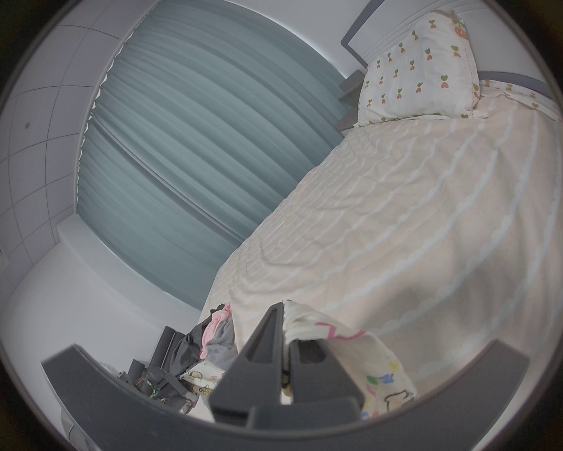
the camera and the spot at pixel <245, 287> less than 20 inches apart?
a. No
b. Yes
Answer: a. No
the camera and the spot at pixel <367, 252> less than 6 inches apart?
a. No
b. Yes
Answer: a. No
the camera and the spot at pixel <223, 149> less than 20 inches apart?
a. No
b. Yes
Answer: a. No
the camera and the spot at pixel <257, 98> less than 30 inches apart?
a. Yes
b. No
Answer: b. No
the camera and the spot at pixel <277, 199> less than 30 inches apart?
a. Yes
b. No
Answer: b. No
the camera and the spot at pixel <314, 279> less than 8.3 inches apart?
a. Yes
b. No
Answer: b. No
